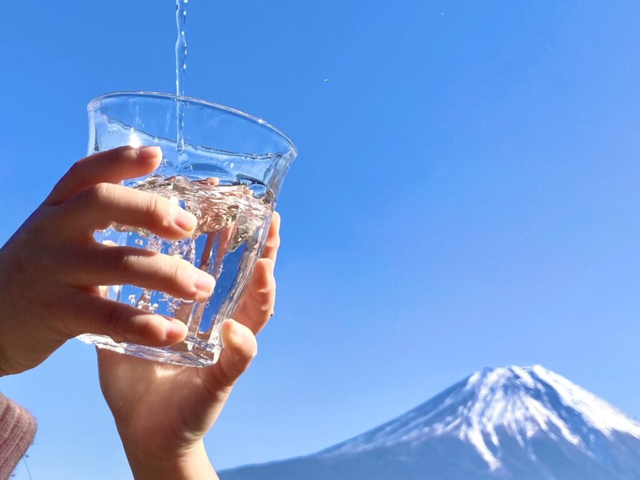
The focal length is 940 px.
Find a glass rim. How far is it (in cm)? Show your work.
Pixel: (192, 100)
Endpoints: (94, 98), (294, 143)
Size in the image = sqrt((294 - 94)^2 + (143 - 98)^2) = 205 px
Real size: about 7.3 cm
Distance = focal length * real size / size in the image = 940 * 7.3 / 205 = 33.5 cm
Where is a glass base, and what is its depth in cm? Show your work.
Pixel: (161, 354)
Endpoints: (77, 337), (217, 356)
Size in the image = sqrt((217 - 77)^2 + (356 - 337)^2) = 141 px
Real size: about 5.2 cm
Distance = focal length * real size / size in the image = 940 * 5.2 / 141 = 34.7 cm
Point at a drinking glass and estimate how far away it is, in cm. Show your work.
Pixel: (202, 186)
Endpoints: (192, 100), (197, 364)
Size in the image = sqrt((197 - 192)^2 + (364 - 100)^2) = 264 px
Real size: about 9.5 cm
Distance = focal length * real size / size in the image = 940 * 9.5 / 264 = 33.8 cm
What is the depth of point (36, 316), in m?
0.315
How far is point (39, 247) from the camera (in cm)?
30.6
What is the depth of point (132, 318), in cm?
30.3
